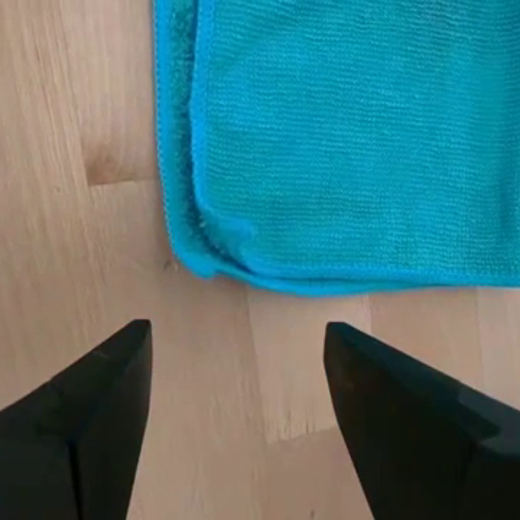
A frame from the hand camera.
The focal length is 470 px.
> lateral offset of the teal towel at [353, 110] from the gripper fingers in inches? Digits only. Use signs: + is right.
1.7
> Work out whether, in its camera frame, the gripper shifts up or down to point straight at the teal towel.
up
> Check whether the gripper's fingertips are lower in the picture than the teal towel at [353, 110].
yes
